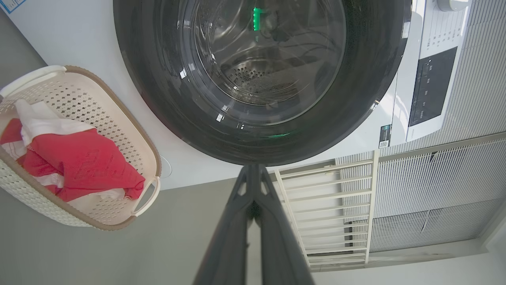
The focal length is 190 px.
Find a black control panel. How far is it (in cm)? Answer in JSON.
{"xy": [430, 83], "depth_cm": 39.2}
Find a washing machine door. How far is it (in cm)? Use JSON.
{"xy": [158, 99], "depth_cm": 39.6}
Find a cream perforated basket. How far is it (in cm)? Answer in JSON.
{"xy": [107, 118], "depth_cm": 45.2}
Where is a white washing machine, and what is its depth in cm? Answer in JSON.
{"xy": [78, 35], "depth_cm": 36.6}
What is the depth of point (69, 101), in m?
0.416
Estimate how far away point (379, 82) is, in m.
0.347
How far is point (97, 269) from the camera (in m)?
0.441
